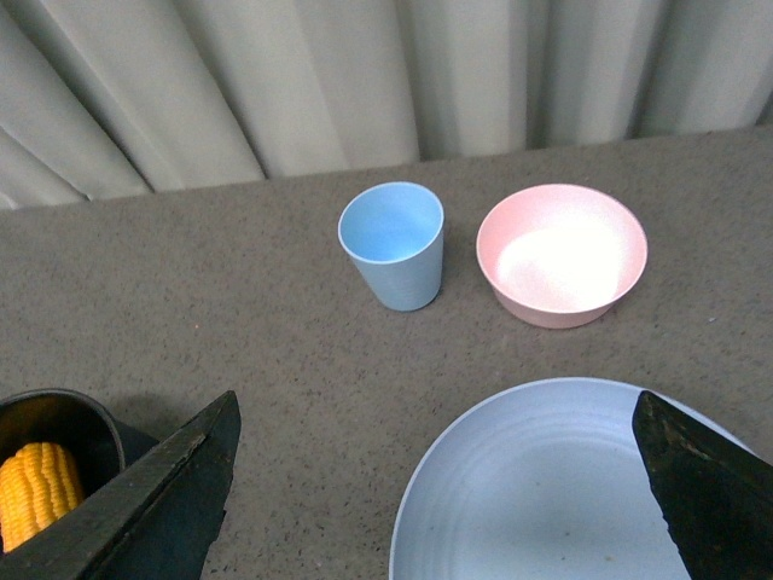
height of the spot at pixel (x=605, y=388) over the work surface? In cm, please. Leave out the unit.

3.4

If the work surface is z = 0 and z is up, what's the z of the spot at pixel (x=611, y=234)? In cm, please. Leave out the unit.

2.8

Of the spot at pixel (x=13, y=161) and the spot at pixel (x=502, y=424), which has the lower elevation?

spot at pixel (x=502, y=424)

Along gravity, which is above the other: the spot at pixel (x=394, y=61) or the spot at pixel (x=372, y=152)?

spot at pixel (x=394, y=61)

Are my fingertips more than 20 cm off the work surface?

Yes.

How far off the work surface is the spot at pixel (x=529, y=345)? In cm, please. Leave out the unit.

0.0

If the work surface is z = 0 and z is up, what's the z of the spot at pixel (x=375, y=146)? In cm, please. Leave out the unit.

2.8

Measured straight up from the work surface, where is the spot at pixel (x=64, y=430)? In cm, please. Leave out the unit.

3.7

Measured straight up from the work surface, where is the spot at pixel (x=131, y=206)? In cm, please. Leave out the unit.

0.0

